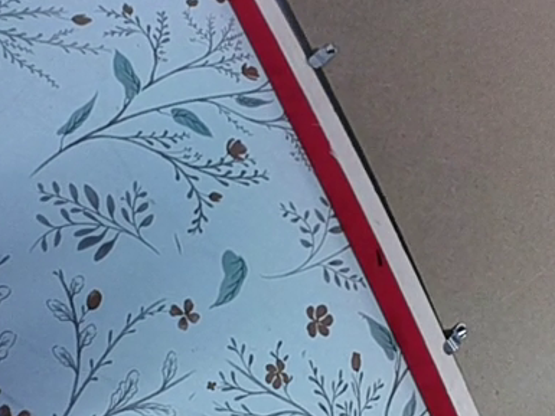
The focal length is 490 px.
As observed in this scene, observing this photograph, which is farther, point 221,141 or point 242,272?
point 221,141

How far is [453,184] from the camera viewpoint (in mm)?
269

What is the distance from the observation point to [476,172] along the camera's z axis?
0.275 m

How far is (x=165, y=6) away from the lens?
0.834 ft

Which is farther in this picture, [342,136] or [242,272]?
[342,136]

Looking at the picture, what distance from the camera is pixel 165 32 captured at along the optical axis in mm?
247

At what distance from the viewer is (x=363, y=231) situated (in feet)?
0.829

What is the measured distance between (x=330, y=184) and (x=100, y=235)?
0.125 meters

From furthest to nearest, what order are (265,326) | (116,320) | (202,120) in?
(202,120) > (265,326) > (116,320)

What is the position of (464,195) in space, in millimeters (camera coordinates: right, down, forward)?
(108, -8, 269)

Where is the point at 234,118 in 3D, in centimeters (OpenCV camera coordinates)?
(-2.2, -4.6, 25.0)

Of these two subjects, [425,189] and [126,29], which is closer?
[126,29]

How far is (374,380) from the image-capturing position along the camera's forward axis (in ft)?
0.773

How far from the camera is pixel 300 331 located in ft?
0.734

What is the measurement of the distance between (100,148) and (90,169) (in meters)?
0.011

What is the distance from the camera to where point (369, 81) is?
272mm

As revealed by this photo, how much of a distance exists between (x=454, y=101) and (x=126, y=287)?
0.216 meters

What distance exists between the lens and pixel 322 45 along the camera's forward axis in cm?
27.1

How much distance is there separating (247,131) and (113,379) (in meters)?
0.139

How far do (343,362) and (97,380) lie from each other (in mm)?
119

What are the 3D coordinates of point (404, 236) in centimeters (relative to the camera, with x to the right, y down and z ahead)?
(6.7, 1.5, 25.4)

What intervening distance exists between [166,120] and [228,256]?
7.2cm

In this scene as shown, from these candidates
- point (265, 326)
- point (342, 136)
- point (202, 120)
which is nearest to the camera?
point (265, 326)
